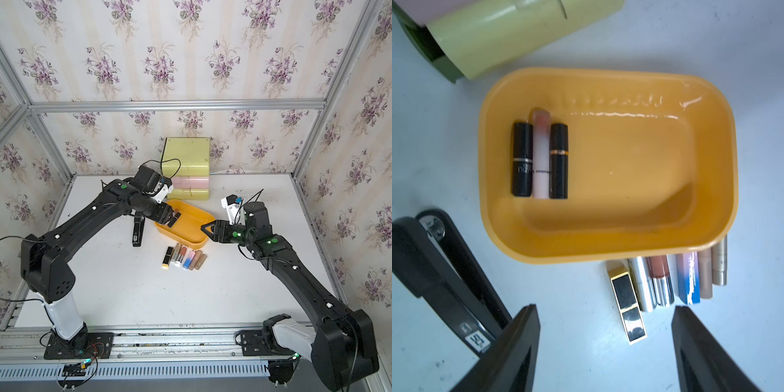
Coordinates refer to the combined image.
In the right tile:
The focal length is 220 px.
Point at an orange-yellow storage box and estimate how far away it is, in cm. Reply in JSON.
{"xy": [630, 176], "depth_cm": 27.1}
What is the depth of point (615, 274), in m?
0.256
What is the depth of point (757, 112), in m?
0.305
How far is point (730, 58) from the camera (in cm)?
30.0
